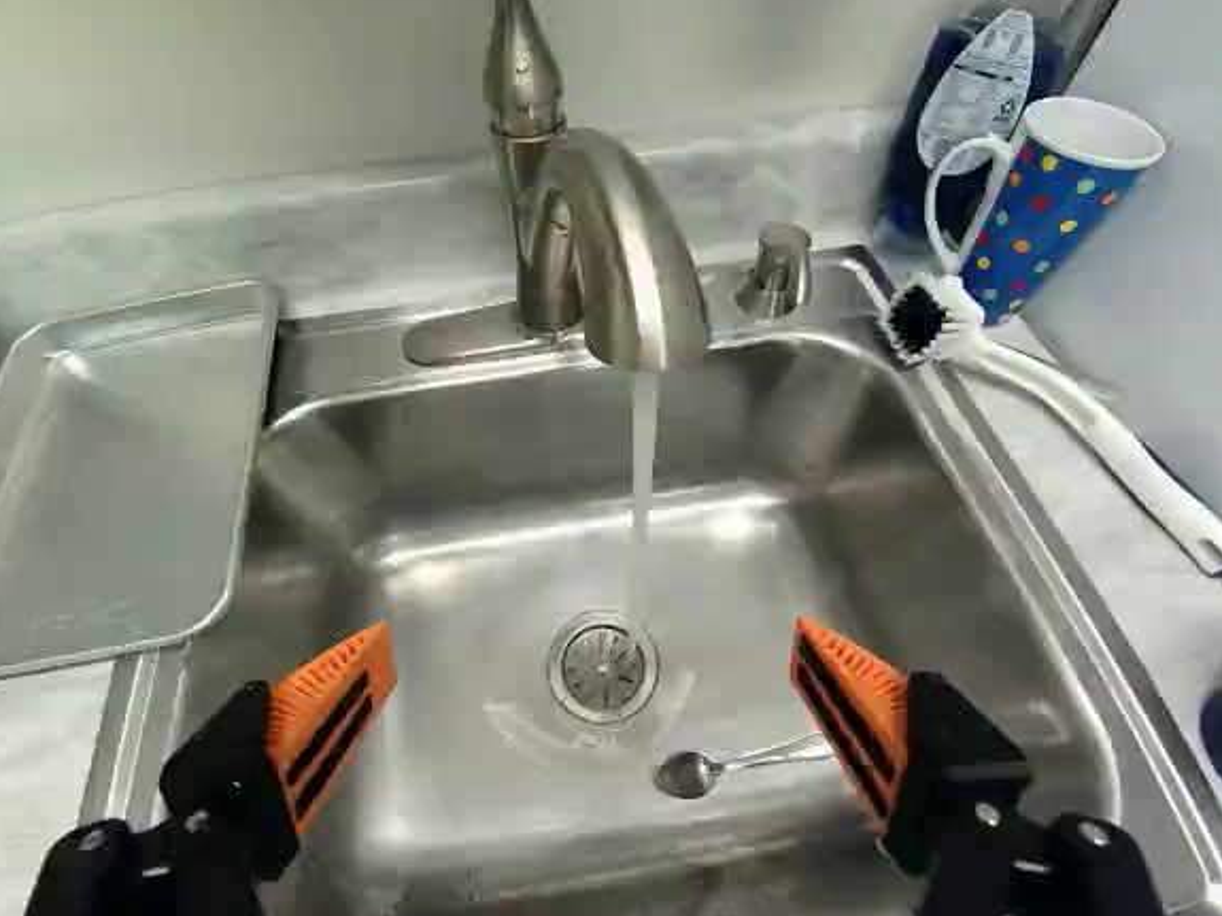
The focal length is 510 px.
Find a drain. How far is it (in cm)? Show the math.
Pixel: (604, 668)
Edges: (603, 613), (603, 723)
Size in pixels = 723 - 613 = 110 px
True size: about 10.8 cm
Depth = focal length * true size / size in pixels = 510 * 10.8 / 110 = 50.1 cm
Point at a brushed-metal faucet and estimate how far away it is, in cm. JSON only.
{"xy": [621, 239], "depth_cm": 19.2}
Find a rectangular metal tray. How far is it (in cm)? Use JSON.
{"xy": [100, 494], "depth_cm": 36.8}
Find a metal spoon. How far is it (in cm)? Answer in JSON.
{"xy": [689, 774], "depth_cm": 46.7}
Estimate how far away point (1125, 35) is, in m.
0.321
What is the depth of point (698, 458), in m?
0.537
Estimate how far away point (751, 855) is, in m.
0.422
